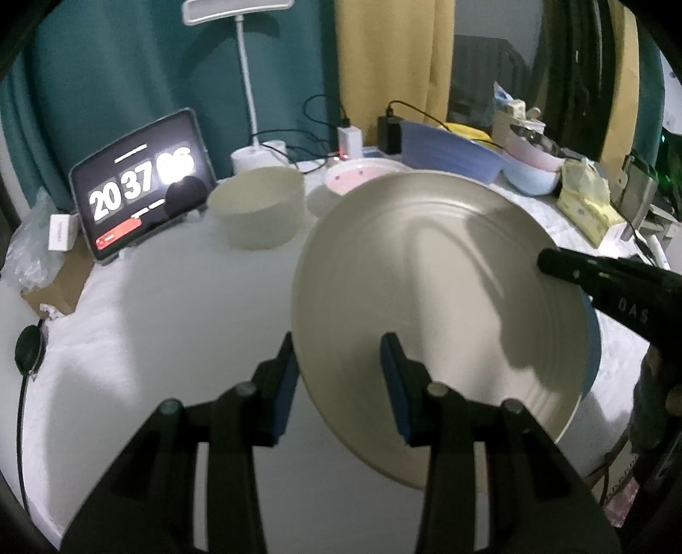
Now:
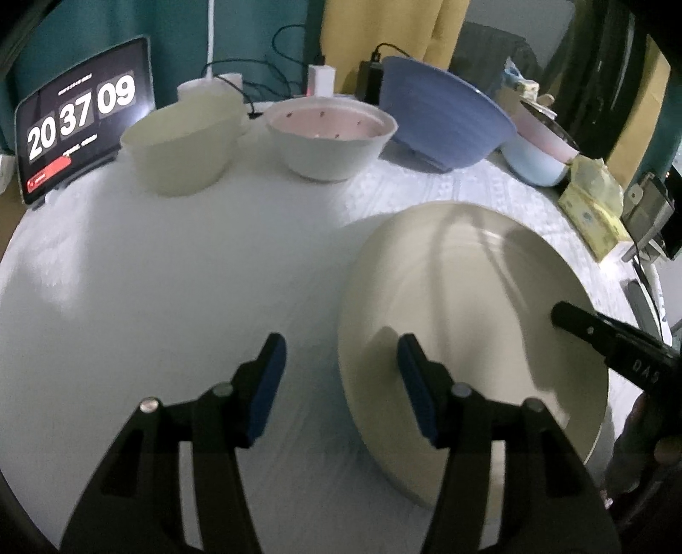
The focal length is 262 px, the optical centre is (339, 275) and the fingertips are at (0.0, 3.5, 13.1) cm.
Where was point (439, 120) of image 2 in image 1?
[449, 168]
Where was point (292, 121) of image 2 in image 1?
[341, 182]
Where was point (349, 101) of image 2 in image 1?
[379, 160]
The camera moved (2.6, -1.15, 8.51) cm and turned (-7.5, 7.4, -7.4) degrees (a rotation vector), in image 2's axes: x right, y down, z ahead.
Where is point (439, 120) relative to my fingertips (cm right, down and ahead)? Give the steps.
Same point in image 1: (449, 168)
Lens distortion: too large to triangulate
Depth ≈ 19.0 cm
Right of the camera ≈ 8.9 cm
Down from the camera ≈ -13.7 cm
From the fingertips = (right, down, depth) − fingertips = (8.9, -13.7, 19.0) − (0.0, 3.5, 13.1) = (8.9, -17.2, 5.9) cm
Would closing now pinch that exact spot? no
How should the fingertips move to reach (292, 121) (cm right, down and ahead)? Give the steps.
Same point in image 1: (341, 182)
Lens distortion: too large to triangulate
Depth ≈ 23.2 cm
Right of the camera ≈ -4.8 cm
Down from the camera ≈ -15.7 cm
From the fingertips = (right, down, depth) − fingertips = (-4.8, -15.7, 23.2) − (0.0, 3.5, 13.1) = (-4.8, -19.2, 10.1) cm
Would closing now pinch that exact spot? no
